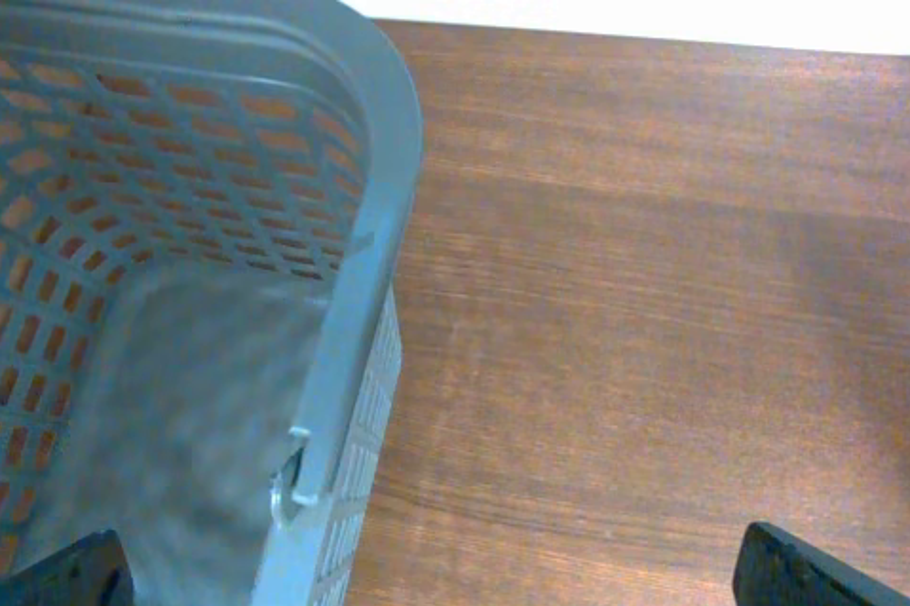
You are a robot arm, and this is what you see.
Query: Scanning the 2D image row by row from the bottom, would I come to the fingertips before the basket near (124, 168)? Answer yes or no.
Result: Yes
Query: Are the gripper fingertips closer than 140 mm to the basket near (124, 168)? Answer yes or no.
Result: No
